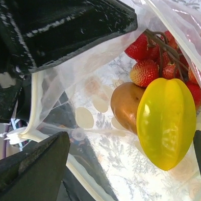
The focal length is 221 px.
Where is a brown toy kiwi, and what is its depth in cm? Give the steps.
Location: (124, 102)
Endpoints: (122, 125), (130, 82)
Size in the image = sqrt((130 - 122)^2 + (125 - 82)^2) = 44 px
True size: about 5.7 cm
Distance from the camera = focal length * true size / size in the image = 221 * 5.7 / 44 = 28.6 cm
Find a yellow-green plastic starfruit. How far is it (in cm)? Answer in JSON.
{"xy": [166, 123], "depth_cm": 21.9}
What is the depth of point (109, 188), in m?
0.356
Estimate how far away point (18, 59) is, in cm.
13.2
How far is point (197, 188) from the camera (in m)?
0.304
